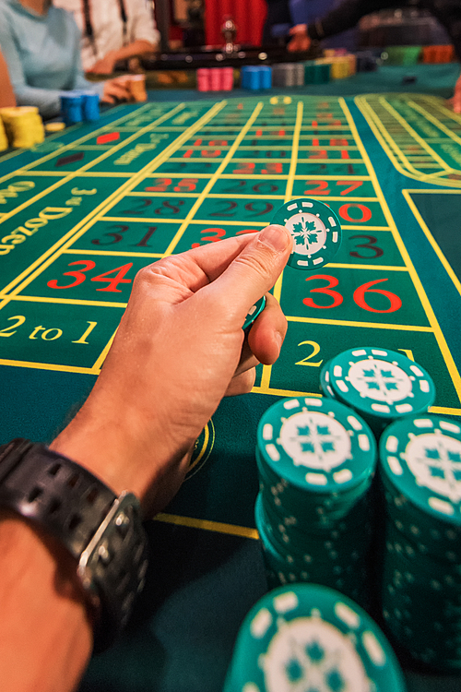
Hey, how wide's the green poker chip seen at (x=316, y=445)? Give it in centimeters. 3.9 cm
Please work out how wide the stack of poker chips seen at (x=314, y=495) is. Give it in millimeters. 35 mm
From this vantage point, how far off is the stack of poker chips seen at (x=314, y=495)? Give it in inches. 6.1 in
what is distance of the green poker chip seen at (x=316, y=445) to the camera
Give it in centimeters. 17.0 cm
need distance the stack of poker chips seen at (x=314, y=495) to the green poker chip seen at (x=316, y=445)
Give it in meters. 0.019 m
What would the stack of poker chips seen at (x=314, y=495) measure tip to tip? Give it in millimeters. 59 mm
